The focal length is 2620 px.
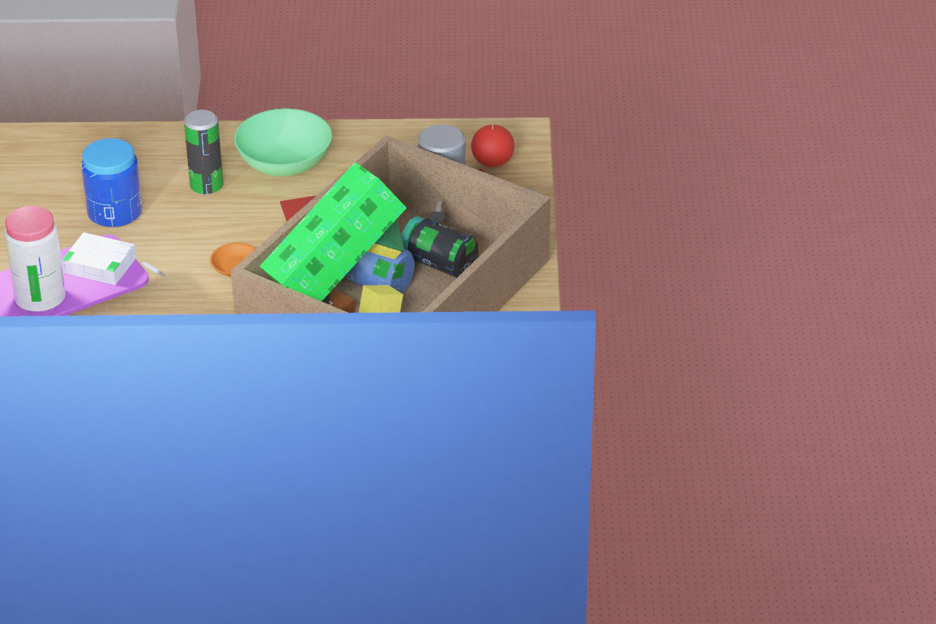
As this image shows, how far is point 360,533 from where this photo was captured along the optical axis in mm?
3305

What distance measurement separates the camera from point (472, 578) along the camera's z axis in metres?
3.357

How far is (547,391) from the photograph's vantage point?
315.6 centimetres

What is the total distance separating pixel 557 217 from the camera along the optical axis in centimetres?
528.5

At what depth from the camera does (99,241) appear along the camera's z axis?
12.497 ft

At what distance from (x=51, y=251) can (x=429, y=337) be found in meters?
0.790

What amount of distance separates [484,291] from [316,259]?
258 millimetres

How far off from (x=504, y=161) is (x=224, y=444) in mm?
1112

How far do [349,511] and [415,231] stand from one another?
2.570 ft

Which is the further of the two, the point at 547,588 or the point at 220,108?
the point at 220,108

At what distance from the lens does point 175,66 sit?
5.254 m

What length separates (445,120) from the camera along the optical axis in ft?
14.128

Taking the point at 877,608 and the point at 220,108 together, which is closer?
the point at 877,608

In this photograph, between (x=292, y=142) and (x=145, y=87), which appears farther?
(x=145, y=87)

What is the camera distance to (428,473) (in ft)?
10.629

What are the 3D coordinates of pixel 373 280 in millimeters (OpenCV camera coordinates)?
(-141, -46, 3908)

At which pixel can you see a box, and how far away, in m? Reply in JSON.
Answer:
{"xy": [334, 234], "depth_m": 3.784}

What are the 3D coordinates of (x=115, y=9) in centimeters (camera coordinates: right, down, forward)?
(-70.2, -60.2, 521.0)

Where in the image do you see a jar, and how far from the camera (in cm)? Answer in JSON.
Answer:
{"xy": [439, 245], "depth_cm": 394.6}
